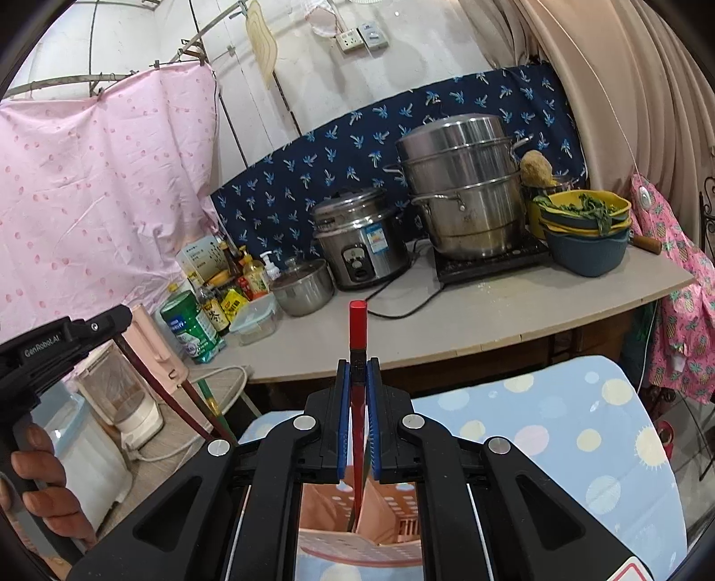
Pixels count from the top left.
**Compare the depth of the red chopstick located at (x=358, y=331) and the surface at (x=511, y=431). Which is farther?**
The surface at (x=511, y=431)

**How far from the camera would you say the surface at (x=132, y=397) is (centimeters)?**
50 cm

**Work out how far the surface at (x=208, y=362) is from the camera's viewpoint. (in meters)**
0.73 m

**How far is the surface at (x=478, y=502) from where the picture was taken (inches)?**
2 in

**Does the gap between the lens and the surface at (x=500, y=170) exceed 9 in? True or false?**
True

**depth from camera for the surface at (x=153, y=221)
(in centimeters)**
76 cm

